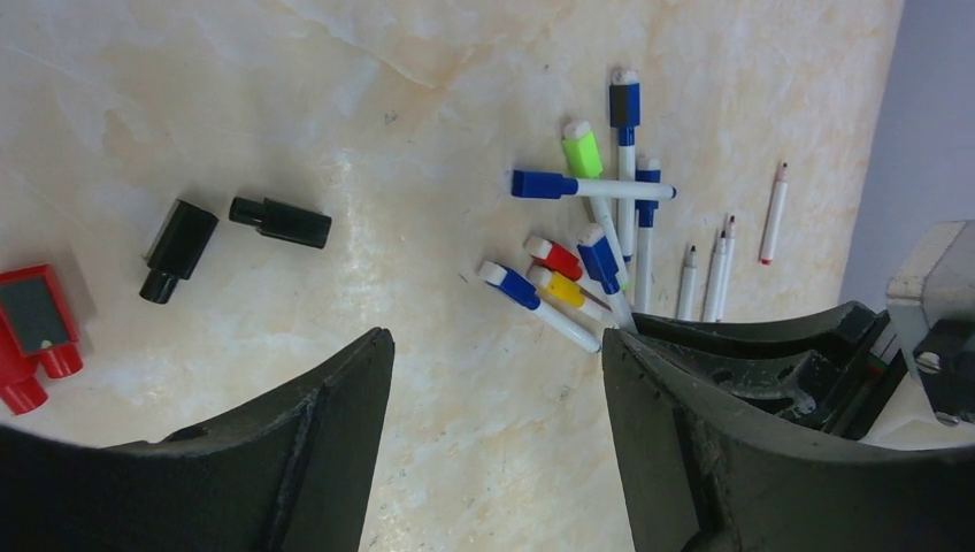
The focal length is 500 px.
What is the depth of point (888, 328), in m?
0.189
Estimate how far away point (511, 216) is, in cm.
25.3
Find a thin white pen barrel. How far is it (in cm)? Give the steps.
Pixel: (780, 189)
Edges: (765, 262), (782, 181)
Apparent size = sqrt((782 - 765)^2 + (262 - 181)^2) = 83 px
Actual size: about 6.9 cm
Depth = focal length * actual size / apparent size = 500 * 6.9 / 83 = 41.6 cm
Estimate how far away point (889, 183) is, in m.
0.556
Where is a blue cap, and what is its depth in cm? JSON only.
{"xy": [532, 184], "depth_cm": 24.0}
